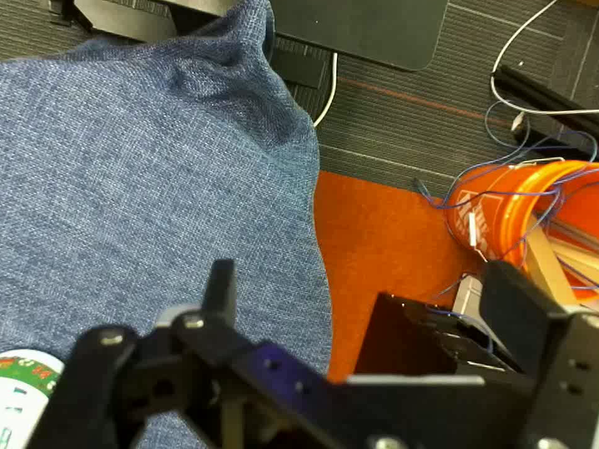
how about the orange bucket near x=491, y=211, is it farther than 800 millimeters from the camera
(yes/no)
yes

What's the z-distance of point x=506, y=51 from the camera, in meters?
1.765 meters

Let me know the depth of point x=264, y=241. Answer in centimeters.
56.0 centimeters

